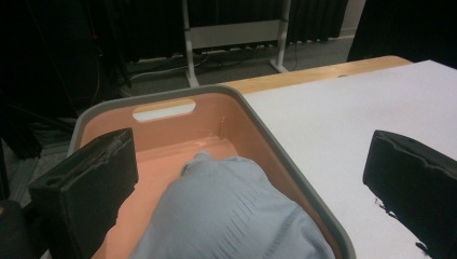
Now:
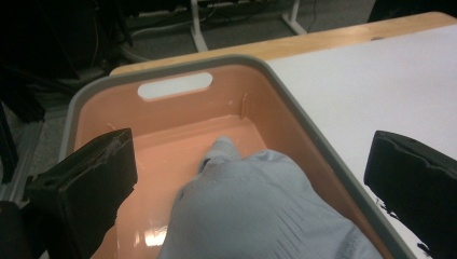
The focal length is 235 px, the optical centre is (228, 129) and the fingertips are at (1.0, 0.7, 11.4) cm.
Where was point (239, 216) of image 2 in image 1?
[206, 196]
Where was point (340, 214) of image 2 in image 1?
[287, 197]
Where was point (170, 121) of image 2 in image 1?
[160, 140]
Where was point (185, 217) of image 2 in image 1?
[165, 203]
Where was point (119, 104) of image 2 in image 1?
[116, 123]
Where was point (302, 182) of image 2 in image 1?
[260, 176]
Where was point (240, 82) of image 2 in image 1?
[218, 107]
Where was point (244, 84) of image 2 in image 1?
[221, 109]
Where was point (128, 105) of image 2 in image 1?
[124, 125]
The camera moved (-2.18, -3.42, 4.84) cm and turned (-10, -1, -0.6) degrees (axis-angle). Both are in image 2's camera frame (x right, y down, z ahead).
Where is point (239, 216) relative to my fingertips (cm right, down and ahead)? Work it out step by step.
Same point in image 1: (206, 196)
Lens distortion: small
Without the rotation = (206, 196) rotated by (10, 1, 0.6) degrees = (210, 153)
Shift in y = 153 - 216 = -63 px
Pixels from centre = 153 - 129 = 24 px
Depth = (focal length × move down - pixels from centre × move ahead) / shift = (235 × (-3.42) - 24 × 4.84) / (-63) = (-803.7 - 116.16) / (-63) = -919.86 / (-63) = 14.6 cm
Right of the camera = (x - centre x) × depth / focal length = (239 - 228) × 14.6 / 235 = 0.7 cm
Down from the camera = (y - centre y) × depth / focal length = (216 - 129) × 14.6 / 235 = 5.4 cm
From the fingertips = (right, down, depth) - fingertips = (0.7, 5.4, 14.6) - (1.0, 0.7, 11.4) = (-0.3, 4.7, 3.2) cm
Between the fingers? no
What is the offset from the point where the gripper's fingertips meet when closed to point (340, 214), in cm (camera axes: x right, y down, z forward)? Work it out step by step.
Same point in image 1: (287, 197)
Lens distortion: small
Without the rotation = (287, 197) rotated by (10, 1, 0.6) degrees = (289, 155)
Shift in y = 155 - 214 = -59 px
Pixels from centre = 155 - 129 = 26 px
Depth = (focal length × move down - pixels from centre × move ahead) / shift = (235 × (-3.42) - 26 × 4.84) / (-59) = (-803.7 - 125.84) / (-59) = -929.54 / (-59) = 15.8 cm
Right of the camera = (x - centre x) × depth / focal length = (340 - 228) × 15.8 / 235 = 7.5 cm
Down from the camera = (y - centre y) × depth / focal length = (214 - 129) × 15.8 / 235 = 5.7 cm
From the fingertips = (right, down, depth) - fingertips = (7.5, 5.7, 15.8) - (1.0, 0.7, 11.4) = (6.5, 5.0, 4.4) cm
Between the fingers? no
